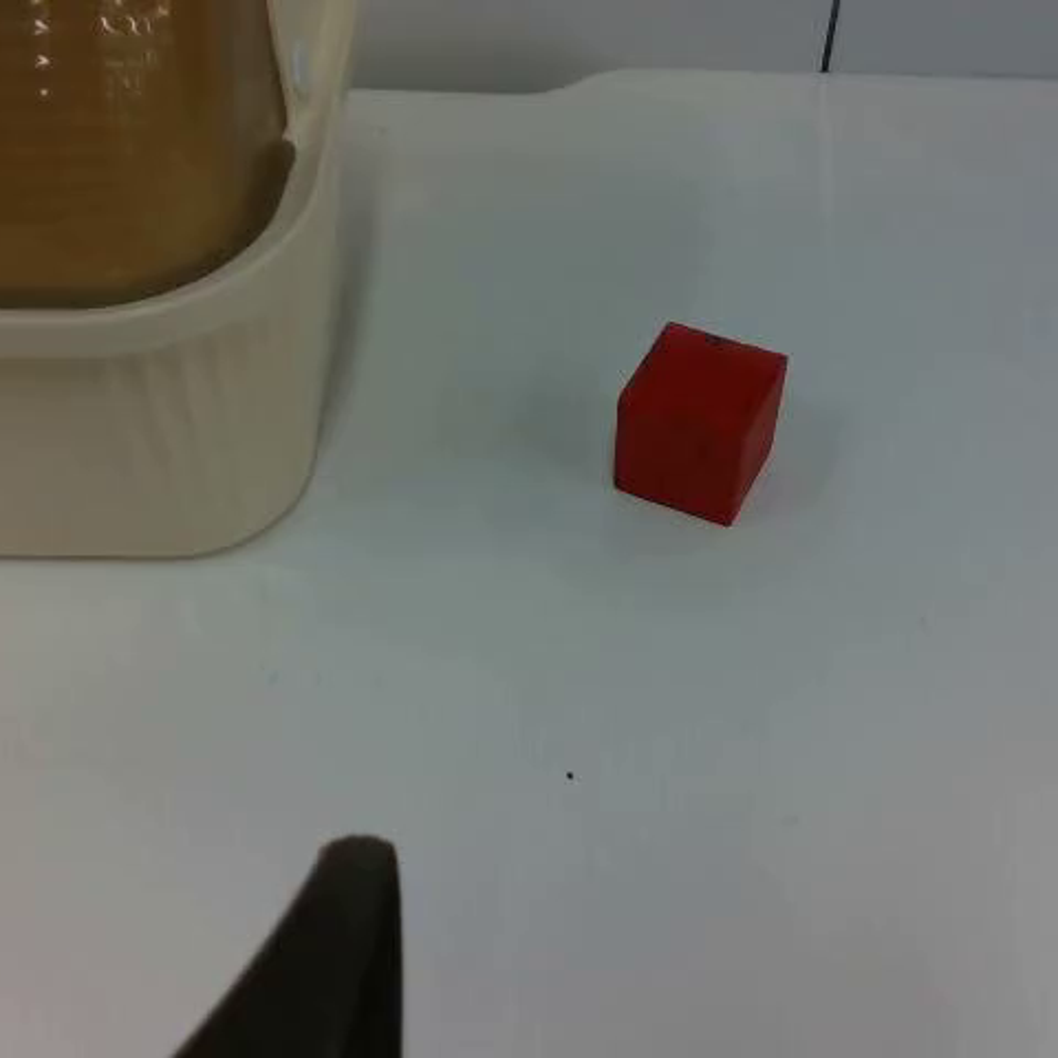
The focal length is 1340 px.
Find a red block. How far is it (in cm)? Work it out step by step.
Location: (702, 422)
Edges: (670, 508), (721, 337)
Size in the image = sqrt((721 - 670)**2 + (508 - 337)**2) = 178 px
Actual size ~ 6.8 cm
Depth = focal length * actual size / size in the image = 1340 * 6.8 / 178 = 51.2 cm
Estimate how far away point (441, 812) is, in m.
0.442
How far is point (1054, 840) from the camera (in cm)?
42.8
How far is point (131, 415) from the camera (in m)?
0.443
